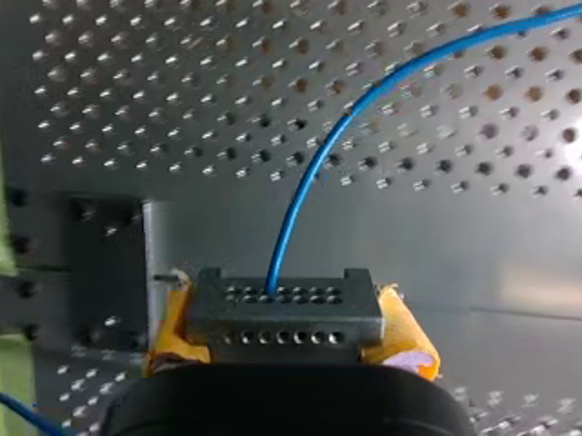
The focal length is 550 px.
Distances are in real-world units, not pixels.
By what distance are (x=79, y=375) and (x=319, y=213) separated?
0.194 m

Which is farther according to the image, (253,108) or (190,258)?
(190,258)

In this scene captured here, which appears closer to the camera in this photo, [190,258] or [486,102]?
[486,102]

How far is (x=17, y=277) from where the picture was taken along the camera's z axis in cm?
34.7

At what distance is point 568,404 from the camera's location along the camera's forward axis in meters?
0.319

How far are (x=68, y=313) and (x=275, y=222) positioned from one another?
149mm

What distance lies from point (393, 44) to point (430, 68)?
0.074 ft

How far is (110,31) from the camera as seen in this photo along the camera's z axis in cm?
30.7

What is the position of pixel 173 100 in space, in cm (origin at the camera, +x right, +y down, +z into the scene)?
(-6.6, -6.6, 31.0)

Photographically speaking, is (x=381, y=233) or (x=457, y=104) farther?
(x=381, y=233)

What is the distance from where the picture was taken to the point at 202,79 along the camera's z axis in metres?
0.306

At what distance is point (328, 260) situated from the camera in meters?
0.319

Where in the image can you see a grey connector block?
(284, 302)

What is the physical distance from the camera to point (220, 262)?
32.8 centimetres

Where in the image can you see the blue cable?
[315,164]

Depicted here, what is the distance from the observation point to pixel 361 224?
312 millimetres

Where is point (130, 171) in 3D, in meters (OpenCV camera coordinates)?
(-0.095, -0.027, 0.323)

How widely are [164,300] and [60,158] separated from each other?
0.106 metres

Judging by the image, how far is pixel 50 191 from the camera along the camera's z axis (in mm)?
331
